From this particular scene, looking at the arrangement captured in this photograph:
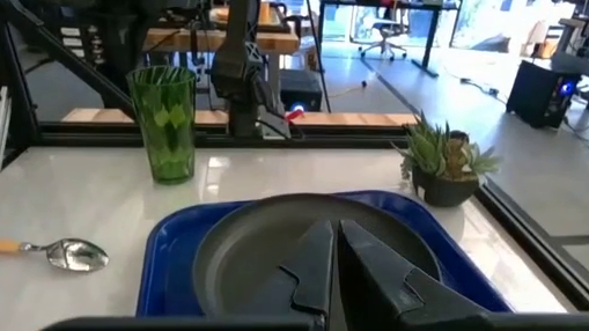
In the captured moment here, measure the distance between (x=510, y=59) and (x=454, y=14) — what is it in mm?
805

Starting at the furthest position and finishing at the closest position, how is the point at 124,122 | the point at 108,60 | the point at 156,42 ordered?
the point at 156,42
the point at 124,122
the point at 108,60

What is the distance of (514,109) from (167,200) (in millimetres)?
3432

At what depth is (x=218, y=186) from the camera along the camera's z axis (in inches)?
21.98

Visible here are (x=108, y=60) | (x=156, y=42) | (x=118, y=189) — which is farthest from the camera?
(x=156, y=42)

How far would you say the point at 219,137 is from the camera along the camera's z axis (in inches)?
26.30

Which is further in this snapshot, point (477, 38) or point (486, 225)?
point (477, 38)

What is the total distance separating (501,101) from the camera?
359.0cm

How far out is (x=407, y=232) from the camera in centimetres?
42.4

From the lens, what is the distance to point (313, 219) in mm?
465

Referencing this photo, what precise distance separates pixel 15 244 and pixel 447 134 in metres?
0.545

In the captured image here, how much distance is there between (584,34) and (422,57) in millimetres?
1593

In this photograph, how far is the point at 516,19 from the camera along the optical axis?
13.227 ft

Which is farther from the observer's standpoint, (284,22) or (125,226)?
(284,22)

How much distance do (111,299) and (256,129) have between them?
382 mm

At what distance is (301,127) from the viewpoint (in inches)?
28.17

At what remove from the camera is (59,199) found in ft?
1.674

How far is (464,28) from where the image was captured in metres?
4.196

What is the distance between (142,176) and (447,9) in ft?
14.309

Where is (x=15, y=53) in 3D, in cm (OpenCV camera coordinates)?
(-41.2, -16.5, 57.1)

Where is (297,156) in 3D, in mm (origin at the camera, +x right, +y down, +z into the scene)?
(7, -15, 649)

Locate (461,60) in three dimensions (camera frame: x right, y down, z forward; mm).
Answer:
(1932, -1211, 4326)
